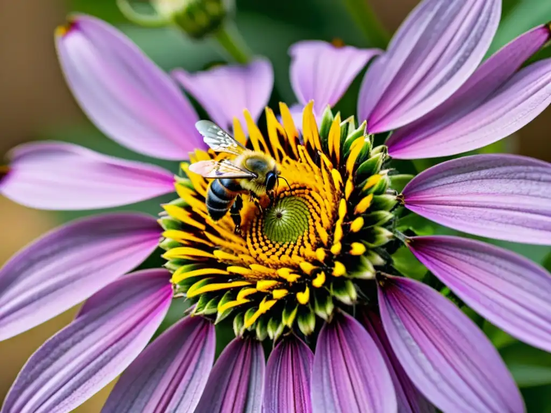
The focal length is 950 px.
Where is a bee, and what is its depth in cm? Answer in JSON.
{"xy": [233, 173], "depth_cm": 12.1}
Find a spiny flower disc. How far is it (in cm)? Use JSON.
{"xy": [286, 228], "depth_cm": 12.4}
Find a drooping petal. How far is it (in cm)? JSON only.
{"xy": [126, 90], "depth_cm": 14.1}
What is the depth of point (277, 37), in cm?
18.7
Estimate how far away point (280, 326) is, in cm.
11.9
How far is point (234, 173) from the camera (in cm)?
12.2
